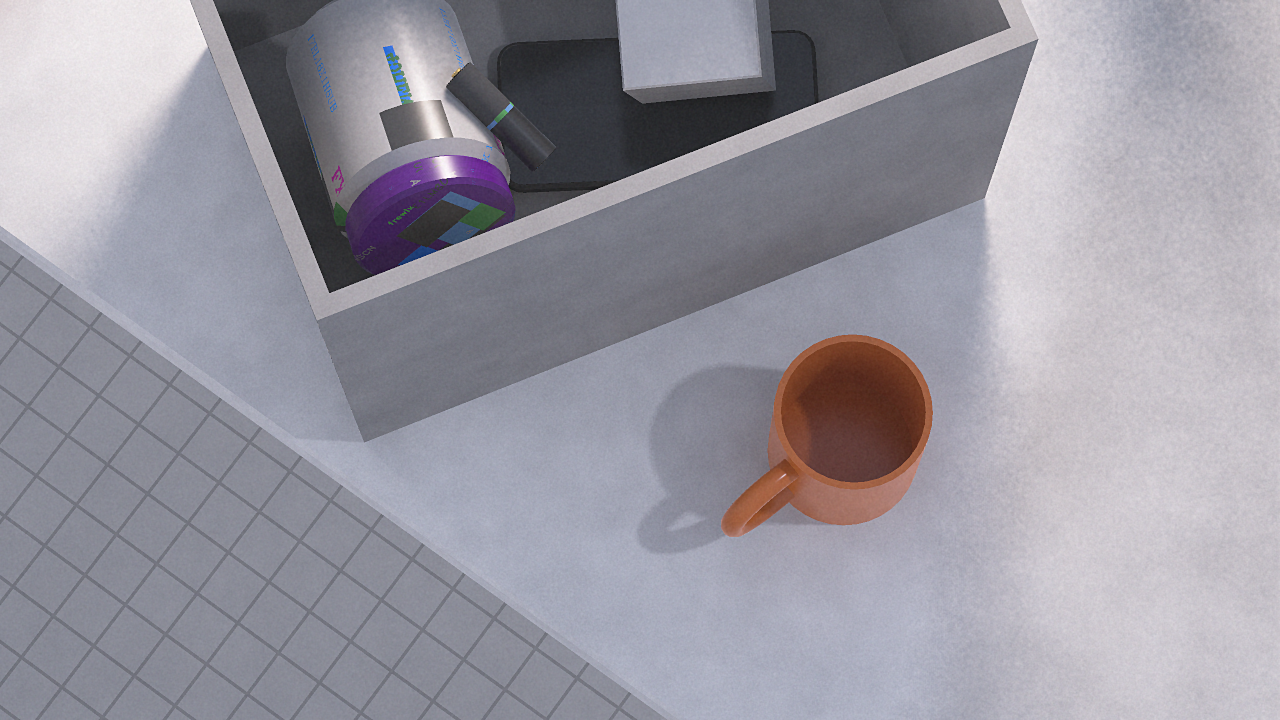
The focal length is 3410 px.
[INFO] larger camera distance the battery at <500, 116> or the spot at <141, 618>: the spot at <141, 618>
[INFO] larger camera distance the spot at <740, 638> or the spot at <54, 333>: the spot at <54, 333>
[INFO] the jar at <396, 129> distance from the mug at <840, 435>: 0.26 m
[INFO] the jar at <396, 129> camera depth: 1.38 m
[INFO] distance camera to the mug at <840, 435>: 1.51 m
